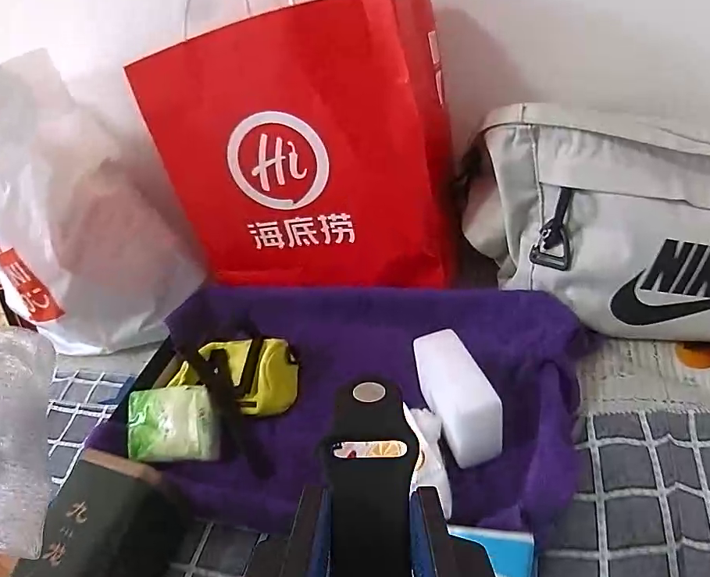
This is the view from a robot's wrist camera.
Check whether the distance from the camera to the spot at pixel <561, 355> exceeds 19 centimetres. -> yes
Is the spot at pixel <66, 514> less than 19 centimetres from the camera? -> no
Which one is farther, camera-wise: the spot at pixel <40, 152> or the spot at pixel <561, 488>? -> The spot at pixel <40, 152>, it's more distant.
